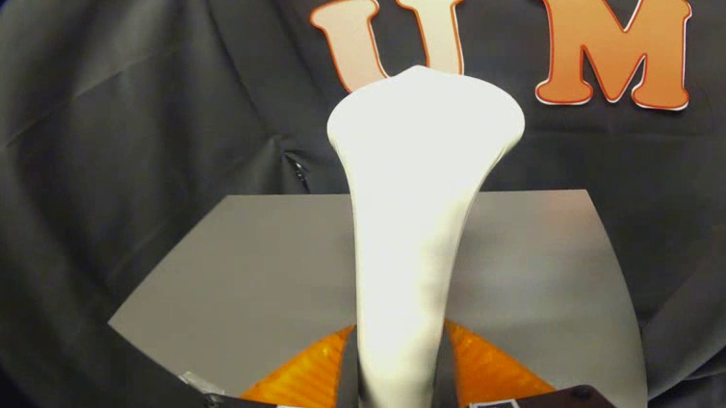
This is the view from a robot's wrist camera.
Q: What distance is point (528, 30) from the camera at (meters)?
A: 0.424 meters
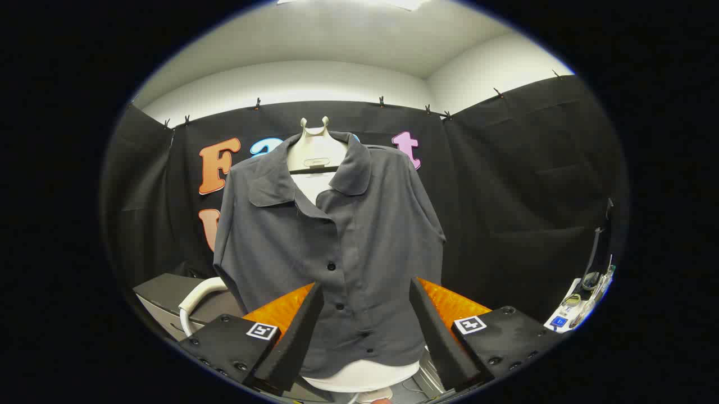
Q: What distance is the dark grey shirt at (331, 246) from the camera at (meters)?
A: 0.295 meters
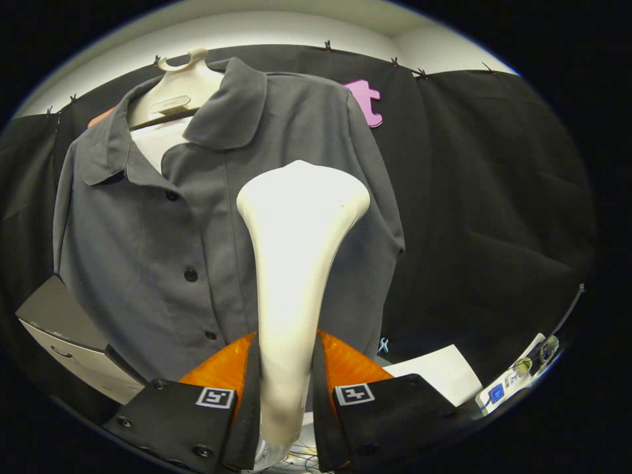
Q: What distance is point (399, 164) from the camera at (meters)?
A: 0.862 meters
